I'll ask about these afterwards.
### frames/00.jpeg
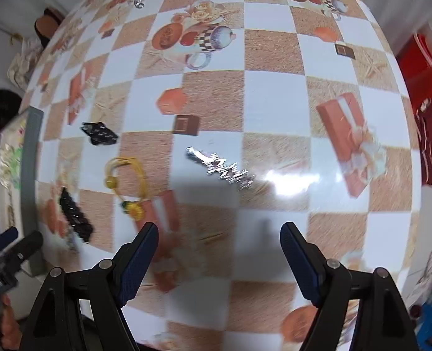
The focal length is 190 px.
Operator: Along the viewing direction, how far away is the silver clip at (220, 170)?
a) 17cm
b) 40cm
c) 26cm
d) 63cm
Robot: a)
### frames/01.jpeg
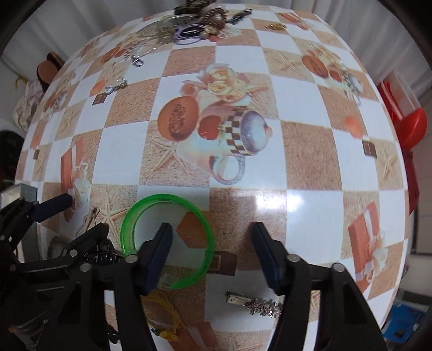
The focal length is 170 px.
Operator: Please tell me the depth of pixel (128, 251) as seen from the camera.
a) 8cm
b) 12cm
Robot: b)
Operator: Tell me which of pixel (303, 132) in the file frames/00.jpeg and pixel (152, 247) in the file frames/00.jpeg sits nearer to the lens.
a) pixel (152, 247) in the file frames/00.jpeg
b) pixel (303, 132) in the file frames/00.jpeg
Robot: a)
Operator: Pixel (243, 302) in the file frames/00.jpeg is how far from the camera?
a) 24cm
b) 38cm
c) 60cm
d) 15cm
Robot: d)
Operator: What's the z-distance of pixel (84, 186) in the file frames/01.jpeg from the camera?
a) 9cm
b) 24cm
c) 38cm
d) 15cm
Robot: d)
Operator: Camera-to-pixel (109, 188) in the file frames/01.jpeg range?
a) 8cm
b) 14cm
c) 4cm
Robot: b)
